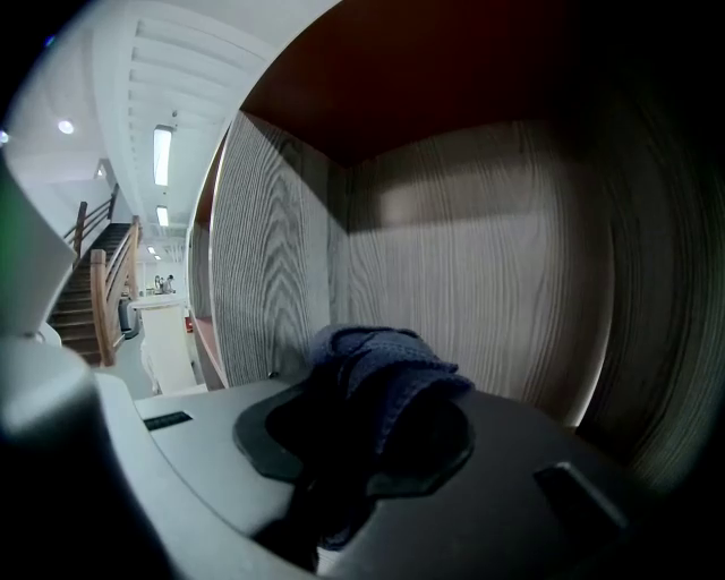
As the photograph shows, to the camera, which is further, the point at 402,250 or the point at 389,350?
the point at 402,250

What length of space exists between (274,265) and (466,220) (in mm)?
158

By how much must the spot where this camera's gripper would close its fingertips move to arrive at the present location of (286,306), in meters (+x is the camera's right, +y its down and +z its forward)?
(-0.052, -0.036, 0.023)

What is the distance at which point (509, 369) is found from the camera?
0.105 m

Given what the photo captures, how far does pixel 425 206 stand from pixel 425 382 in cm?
14.1

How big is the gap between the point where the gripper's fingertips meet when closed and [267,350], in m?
0.063

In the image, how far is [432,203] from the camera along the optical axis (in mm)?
139

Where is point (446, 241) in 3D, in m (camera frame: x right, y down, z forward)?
(0.074, -0.037, 0.135)

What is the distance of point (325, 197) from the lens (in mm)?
163

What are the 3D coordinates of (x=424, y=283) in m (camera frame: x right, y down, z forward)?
(0.058, -0.002, 0.149)

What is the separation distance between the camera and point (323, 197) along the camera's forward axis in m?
0.160

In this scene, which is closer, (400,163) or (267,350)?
(267,350)

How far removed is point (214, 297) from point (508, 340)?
211mm

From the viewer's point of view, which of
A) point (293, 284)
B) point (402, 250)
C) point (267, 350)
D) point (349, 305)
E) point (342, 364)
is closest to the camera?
point (342, 364)

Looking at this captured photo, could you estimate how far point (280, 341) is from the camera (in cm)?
12.4

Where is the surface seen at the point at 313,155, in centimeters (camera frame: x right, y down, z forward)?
(-4.7, -13.1, 14.5)

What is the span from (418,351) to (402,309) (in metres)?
0.071

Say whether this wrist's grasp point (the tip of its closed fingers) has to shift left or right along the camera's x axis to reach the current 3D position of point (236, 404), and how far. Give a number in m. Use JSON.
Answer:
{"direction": "left", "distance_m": 0.042}

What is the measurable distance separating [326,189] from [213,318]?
154 millimetres

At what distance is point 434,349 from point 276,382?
130mm

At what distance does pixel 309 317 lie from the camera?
0.149 meters

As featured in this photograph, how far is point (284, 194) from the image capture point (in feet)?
0.409

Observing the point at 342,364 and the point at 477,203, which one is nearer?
the point at 342,364

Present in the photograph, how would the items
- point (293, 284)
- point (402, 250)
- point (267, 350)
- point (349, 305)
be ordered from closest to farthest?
point (267, 350)
point (293, 284)
point (402, 250)
point (349, 305)

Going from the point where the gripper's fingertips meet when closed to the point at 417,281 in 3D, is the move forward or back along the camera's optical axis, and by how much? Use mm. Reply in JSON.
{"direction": "forward", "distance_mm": 46}

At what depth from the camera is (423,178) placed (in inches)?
5.54

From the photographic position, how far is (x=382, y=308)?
0.175 meters
